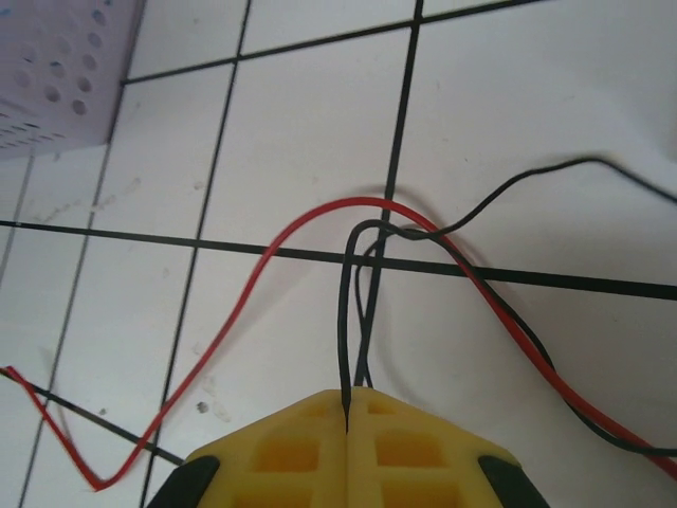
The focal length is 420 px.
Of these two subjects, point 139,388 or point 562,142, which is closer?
point 562,142

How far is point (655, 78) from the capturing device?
4.87 inches

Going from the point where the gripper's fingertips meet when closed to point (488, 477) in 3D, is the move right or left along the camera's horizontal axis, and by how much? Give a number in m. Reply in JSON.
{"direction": "right", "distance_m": 0.019}

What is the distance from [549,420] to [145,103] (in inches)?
10.43

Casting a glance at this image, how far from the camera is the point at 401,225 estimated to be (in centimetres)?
15.6

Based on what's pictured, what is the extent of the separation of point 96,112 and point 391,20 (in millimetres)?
189

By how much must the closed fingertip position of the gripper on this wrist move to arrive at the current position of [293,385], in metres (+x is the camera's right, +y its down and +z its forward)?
(-0.020, 0.016, 0.072)

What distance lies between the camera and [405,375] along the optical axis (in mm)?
144

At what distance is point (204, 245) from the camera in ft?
0.673

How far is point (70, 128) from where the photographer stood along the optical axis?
0.244m

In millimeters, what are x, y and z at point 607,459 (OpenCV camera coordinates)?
(73, 55, 113)

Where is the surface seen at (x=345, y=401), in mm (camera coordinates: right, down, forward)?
(1, 28, 82)

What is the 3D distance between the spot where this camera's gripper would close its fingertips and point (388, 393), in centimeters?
5.7

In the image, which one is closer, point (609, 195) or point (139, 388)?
point (609, 195)

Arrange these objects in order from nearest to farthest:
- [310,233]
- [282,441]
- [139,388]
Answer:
1. [282,441]
2. [310,233]
3. [139,388]

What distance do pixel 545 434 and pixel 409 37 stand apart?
15.2 centimetres

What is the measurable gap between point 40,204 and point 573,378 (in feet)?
1.110

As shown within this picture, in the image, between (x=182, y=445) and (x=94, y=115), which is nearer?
(x=182, y=445)

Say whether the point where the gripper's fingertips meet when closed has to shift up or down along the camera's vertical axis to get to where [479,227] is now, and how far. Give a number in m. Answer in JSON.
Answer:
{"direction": "up", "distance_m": 0.045}

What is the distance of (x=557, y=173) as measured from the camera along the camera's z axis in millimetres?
132

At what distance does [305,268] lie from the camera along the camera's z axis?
0.173 meters

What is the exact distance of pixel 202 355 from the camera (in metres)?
0.192

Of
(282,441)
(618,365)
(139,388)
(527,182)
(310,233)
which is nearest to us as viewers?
(282,441)

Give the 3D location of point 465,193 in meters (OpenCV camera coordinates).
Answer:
(0.045, -0.023, 0.146)

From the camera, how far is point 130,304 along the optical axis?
8.84 inches

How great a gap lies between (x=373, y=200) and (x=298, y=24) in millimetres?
110

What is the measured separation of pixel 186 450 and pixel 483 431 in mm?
131
